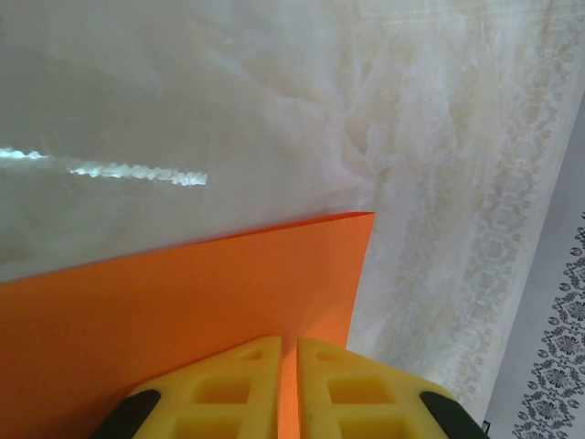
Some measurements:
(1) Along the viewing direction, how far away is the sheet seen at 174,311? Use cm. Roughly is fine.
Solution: 7
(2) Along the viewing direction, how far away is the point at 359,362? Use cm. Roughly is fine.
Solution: 8
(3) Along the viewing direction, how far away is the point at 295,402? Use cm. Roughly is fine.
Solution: 11
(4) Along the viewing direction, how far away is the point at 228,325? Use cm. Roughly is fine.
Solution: 8
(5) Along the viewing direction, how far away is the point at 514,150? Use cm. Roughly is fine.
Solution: 25
